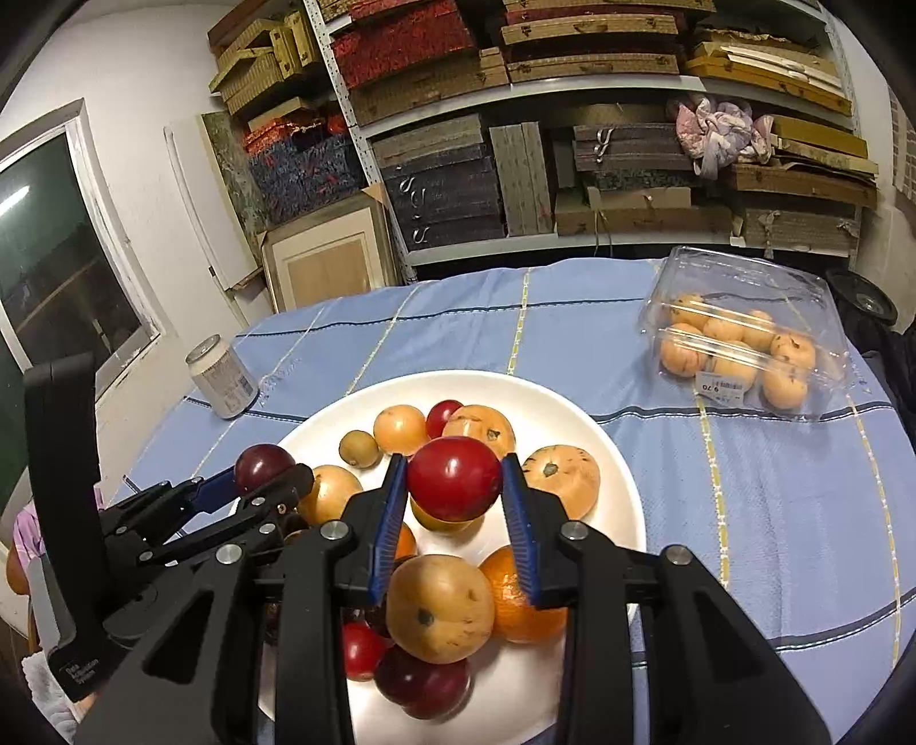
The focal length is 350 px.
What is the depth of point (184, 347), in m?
1.091
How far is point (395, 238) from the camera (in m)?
1.215
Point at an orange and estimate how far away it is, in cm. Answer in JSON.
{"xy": [520, 622], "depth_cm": 11.6}
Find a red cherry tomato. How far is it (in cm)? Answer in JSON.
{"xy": [453, 474], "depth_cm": 10.7}
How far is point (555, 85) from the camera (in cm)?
73.6
